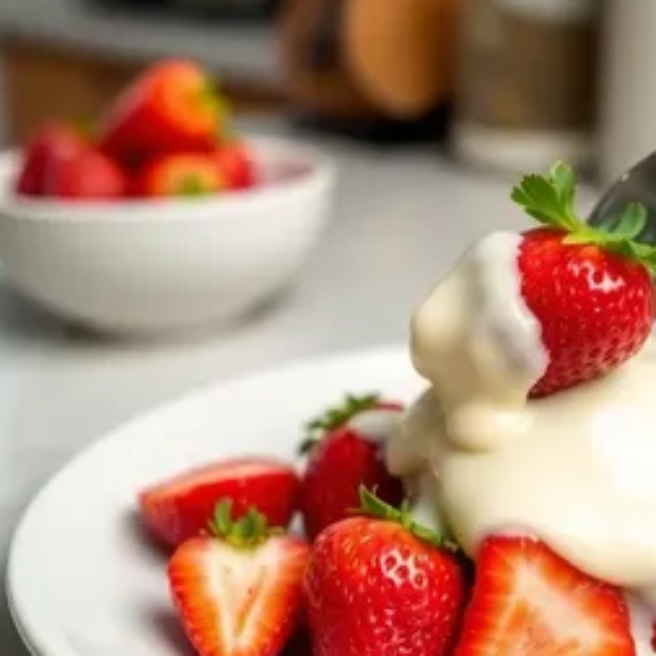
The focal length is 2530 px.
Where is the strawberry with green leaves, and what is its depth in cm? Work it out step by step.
Pixel: (587, 281)
Opposite edges: (561, 164), (605, 372)
Size in the image = √((605 − 561)² + (372 − 164)²) = 213 px
Real size ≈ 4.6 cm
Distance from the camera = focal length × real size / size in the image = 2530 × 4.6 / 213 = 54.6 cm
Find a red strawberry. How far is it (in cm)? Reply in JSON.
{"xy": [379, 610], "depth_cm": 52.9}
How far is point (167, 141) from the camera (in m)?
0.817
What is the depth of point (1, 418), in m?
0.708
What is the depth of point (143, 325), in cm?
76.9
